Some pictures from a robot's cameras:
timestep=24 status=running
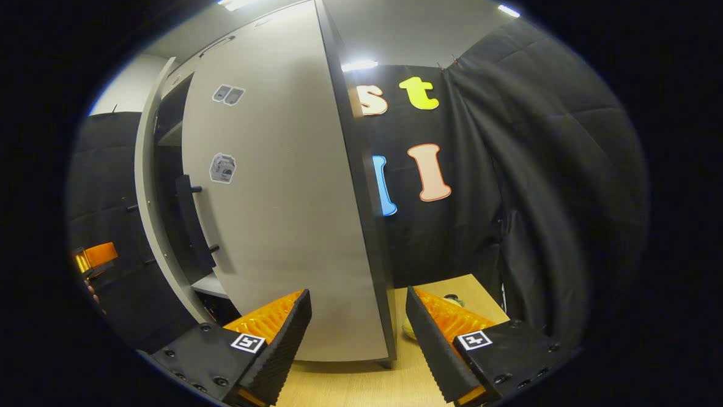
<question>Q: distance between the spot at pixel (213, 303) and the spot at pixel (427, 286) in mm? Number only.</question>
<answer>811</answer>
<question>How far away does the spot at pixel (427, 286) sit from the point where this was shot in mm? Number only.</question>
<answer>748</answer>
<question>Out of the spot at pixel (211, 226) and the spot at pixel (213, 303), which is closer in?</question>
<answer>spot at pixel (211, 226)</answer>
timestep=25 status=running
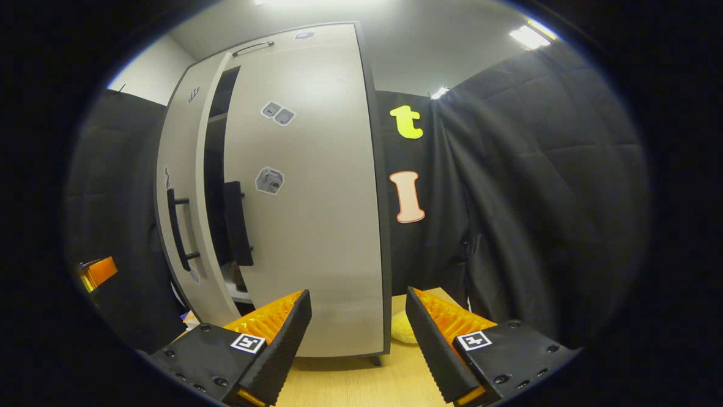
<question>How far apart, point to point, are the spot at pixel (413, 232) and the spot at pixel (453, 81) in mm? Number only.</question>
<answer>1231</answer>
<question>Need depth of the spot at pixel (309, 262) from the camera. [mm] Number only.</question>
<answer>292</answer>
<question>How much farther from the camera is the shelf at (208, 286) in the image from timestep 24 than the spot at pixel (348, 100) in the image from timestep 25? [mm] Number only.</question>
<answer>48</answer>
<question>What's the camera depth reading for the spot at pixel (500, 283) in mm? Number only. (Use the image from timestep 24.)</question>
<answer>727</answer>
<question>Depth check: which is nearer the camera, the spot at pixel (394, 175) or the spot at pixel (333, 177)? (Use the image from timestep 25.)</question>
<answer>spot at pixel (333, 177)</answer>
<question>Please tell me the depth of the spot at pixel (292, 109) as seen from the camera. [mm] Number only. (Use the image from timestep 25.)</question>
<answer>268</answer>
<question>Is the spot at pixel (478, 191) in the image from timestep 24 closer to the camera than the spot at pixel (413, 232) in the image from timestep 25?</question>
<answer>yes</answer>
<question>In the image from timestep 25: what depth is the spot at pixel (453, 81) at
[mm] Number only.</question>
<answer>1007</answer>
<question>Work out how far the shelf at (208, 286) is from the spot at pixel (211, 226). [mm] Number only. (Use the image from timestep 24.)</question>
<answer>285</answer>
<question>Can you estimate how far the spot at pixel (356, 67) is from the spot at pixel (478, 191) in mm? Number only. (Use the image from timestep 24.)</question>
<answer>1013</answer>
